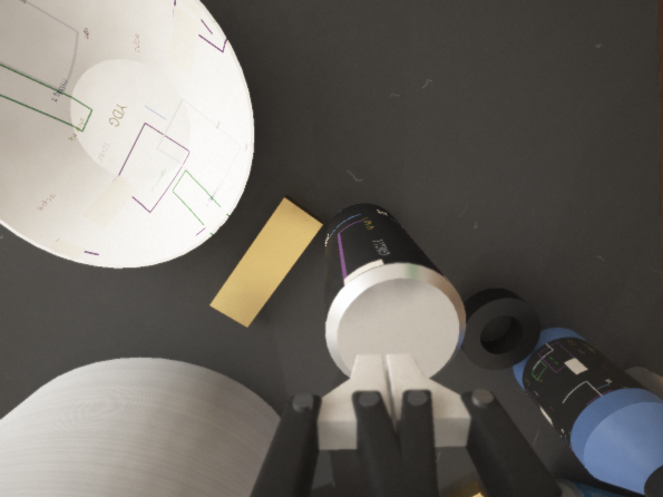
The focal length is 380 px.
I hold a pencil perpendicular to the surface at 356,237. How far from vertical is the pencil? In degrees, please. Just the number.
90
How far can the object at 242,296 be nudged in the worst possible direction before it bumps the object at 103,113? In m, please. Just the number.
0.033
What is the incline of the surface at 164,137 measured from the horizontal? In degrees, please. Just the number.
0
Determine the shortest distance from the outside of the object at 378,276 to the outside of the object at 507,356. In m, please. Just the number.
0.066
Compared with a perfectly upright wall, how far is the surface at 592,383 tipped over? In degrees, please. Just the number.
0
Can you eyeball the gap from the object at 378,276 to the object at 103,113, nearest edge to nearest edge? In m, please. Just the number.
0.054
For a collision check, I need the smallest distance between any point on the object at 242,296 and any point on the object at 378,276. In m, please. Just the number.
0.004
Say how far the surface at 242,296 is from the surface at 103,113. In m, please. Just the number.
0.136
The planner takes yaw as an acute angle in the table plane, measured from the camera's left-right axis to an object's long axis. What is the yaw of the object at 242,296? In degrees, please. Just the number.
54
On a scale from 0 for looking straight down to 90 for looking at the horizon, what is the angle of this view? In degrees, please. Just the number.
16
